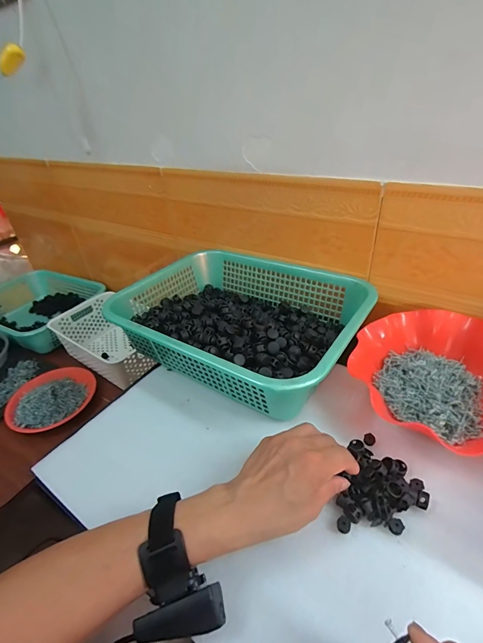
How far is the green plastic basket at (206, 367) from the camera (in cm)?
56.4
